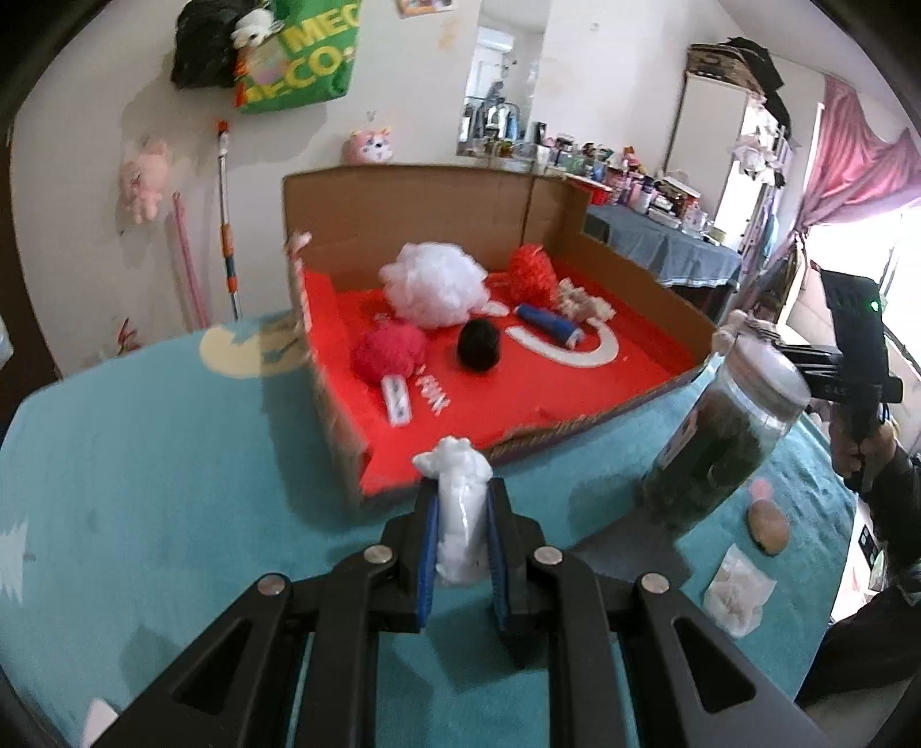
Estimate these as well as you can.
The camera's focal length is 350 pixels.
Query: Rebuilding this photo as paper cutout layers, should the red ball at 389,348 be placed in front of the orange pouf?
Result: yes
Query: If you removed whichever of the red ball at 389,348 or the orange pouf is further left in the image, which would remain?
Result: the orange pouf
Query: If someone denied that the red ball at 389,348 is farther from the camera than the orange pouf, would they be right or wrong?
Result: right
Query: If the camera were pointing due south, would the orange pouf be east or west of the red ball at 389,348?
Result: west
